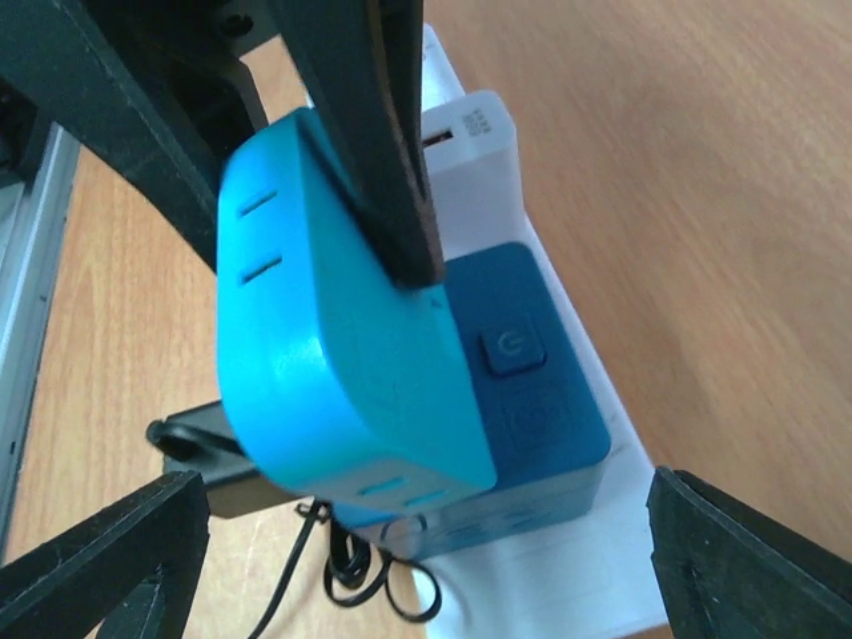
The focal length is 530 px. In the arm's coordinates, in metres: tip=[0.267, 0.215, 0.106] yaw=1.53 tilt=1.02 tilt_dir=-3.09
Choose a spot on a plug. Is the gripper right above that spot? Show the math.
Plug: at (348, 346)
Where the gripper would land: (425, 501)
Offset right in the picture ≈ -0.002 m
Offset up in the picture ≈ 0.008 m
Picture right, in the arm's axes = (cos(yaw), sin(yaw)) = (cos(1.53), sin(1.53)) = (0.041, 0.999)
Picture up, in the arm's axes = (-sin(yaw), cos(yaw)) = (-0.999, 0.041)
Move = offset right * picture right + offset up * picture up = -0.002 * (0.041, 0.999) + 0.008 * (-0.999, 0.041) = (-0.008, -0.002) m
Target = tip + move = (0.267, 0.215) + (-0.008, -0.002) = (0.259, 0.213) m
Length of the move = sqrt((-0.008)^2 + (-0.002)^2) = 0.008 m
Lined up (within 0.02 m)? 0.008 < 0.02, so yes
